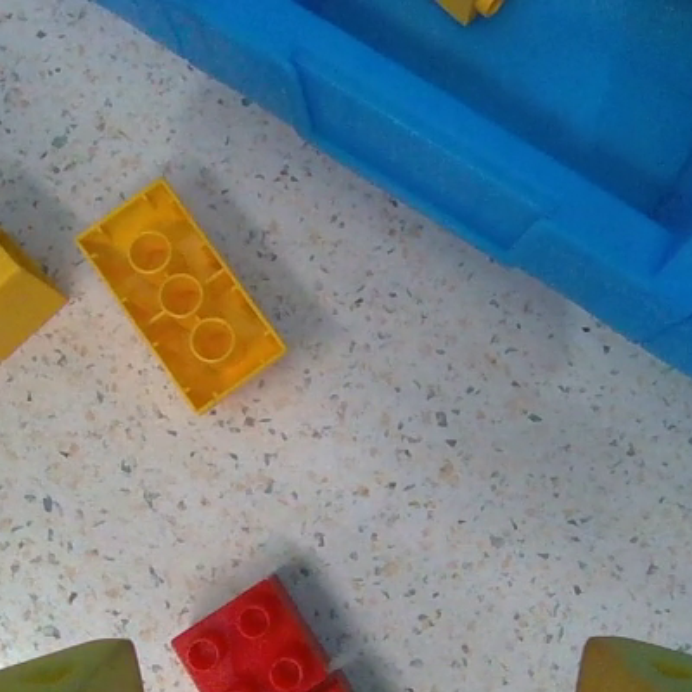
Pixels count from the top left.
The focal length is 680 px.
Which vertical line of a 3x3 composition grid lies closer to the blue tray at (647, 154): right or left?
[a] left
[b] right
[b] right
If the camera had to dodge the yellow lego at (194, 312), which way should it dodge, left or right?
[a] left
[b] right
[b] right
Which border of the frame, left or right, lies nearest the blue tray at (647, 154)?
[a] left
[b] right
[b] right
